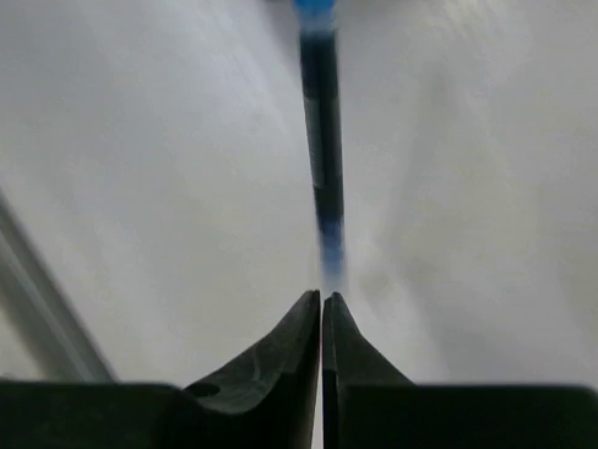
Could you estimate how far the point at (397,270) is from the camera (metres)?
0.235m

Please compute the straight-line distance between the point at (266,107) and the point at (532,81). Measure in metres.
0.121m

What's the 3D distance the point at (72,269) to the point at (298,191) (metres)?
0.178m

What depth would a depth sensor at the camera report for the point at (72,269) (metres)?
0.330m

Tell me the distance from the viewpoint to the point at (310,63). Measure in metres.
0.222m

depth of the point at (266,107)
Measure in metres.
0.239m

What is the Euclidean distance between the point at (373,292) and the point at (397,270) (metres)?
0.019m

